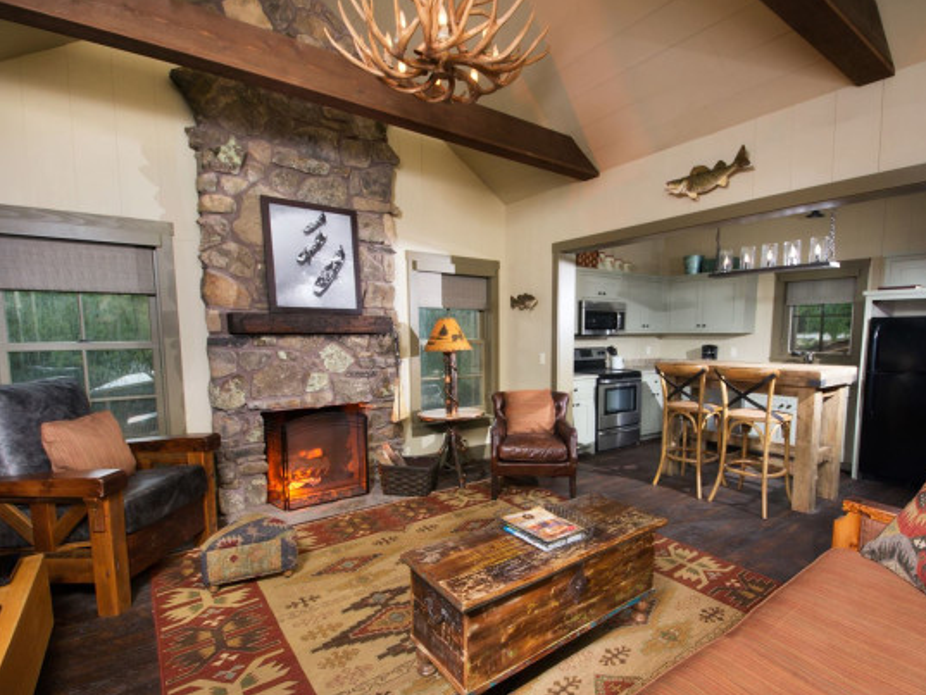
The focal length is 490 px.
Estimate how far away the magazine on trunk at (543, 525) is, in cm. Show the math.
Endpoints: (501, 517), (584, 534)
Physical size ≈ 34.9 cm
Size in the image = √((584 − 501)² + (534 − 517)²) = 85 px
Distance from the camera = focal length × physical size / size in the image = 490 × 34.9 / 85 = 201.2 cm
